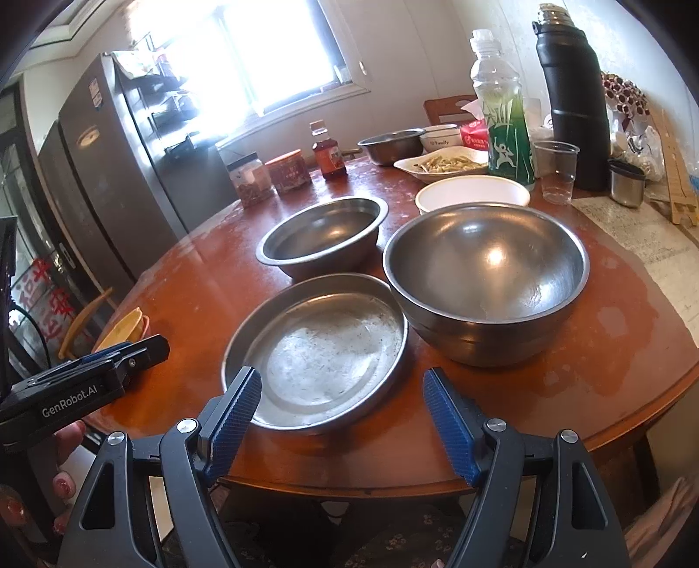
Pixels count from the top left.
<question>Is the distance from the camera to pixel column 368, row 302 smaller than the distance from the camera to pixel column 341, row 393? (yes/no)</question>
<answer>no</answer>
<question>Quick one: depth of pixel column 230, row 281, in millimeters?</question>
<answer>Maybe 345 mm.</answer>
<question>Find a bottle label. Give the pixel, then the depth in millimeters.</question>
<answer>column 509, row 144, 252 mm</answer>
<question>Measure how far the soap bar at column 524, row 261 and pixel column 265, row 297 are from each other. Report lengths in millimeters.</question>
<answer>I'd need a view that shows the soap bar, and this one doesn't.</answer>
